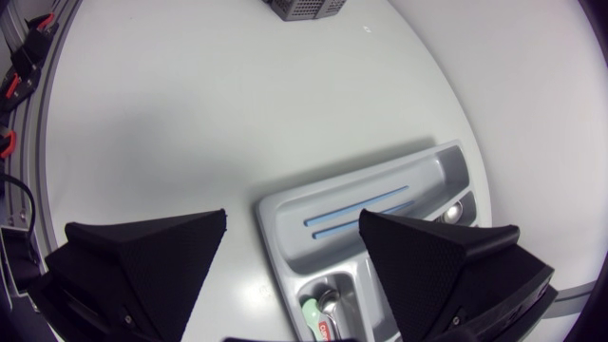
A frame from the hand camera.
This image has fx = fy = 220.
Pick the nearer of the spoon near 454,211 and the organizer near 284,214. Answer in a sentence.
It looks like the organizer is nearer.

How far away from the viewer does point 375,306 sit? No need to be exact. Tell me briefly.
Depth: 21 centimetres.

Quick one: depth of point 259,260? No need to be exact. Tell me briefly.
Roughly 20 centimetres from the viewpoint.

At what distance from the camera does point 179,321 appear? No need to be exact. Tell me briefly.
About 6 centimetres.

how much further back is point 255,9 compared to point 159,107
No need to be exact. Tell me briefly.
10 centimetres.

